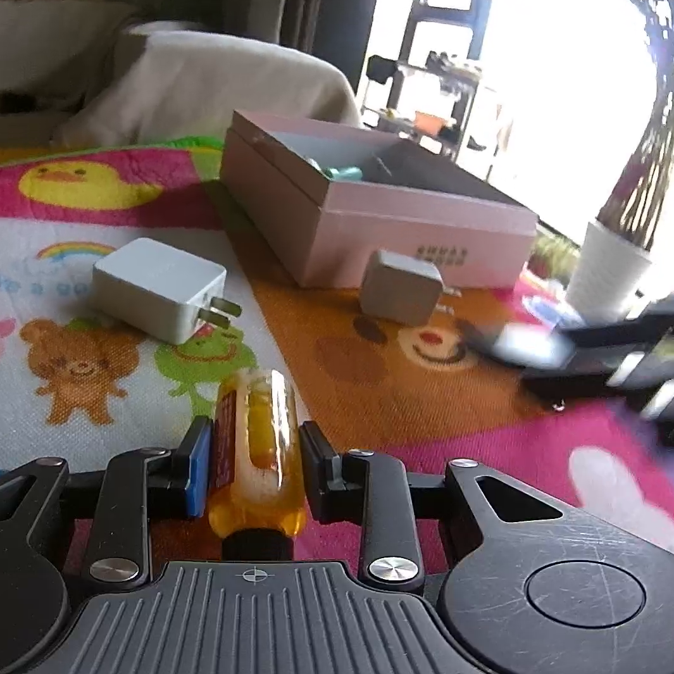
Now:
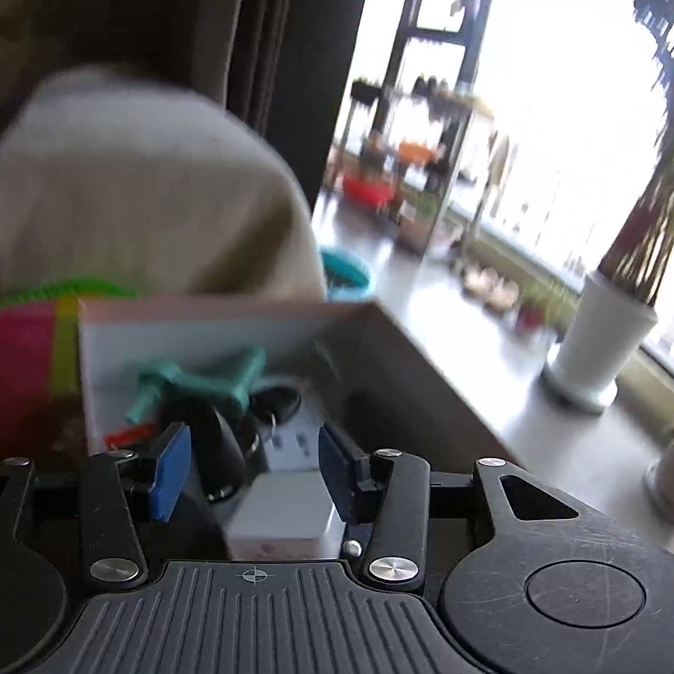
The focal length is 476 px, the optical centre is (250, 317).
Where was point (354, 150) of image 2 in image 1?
[371, 123]
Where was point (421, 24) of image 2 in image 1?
[432, 4]
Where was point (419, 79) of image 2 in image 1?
[432, 53]
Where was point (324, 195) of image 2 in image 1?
hidden
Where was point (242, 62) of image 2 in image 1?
[291, 19]
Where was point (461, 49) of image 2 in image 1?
[468, 30]
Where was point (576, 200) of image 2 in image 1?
[578, 164]
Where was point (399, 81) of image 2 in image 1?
[412, 58]
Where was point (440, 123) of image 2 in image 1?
[451, 93]
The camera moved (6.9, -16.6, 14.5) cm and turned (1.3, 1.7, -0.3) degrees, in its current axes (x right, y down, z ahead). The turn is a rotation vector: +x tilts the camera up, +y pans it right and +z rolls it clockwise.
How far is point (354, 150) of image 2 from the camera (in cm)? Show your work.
In image 1: (371, 123)
Lens distortion: too large to triangulate
Depth by eye: about 285.0 cm
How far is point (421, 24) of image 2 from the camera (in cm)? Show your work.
In image 1: (432, 4)
Lens distortion: too large to triangulate
Depth by eye: about 246.5 cm
